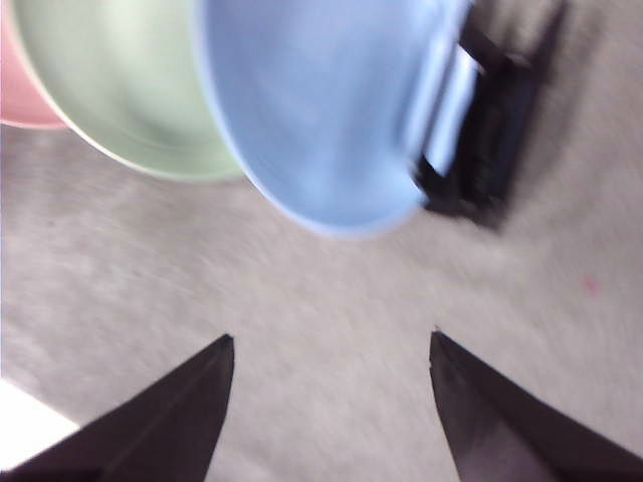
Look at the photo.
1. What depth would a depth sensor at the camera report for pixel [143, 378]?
About 37.3cm
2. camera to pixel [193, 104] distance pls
About 32.4cm
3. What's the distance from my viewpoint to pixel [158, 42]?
About 30.9cm
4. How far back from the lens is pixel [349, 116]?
About 27.1cm
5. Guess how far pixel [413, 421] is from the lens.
About 31.3cm
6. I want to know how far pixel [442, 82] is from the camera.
About 26.9cm
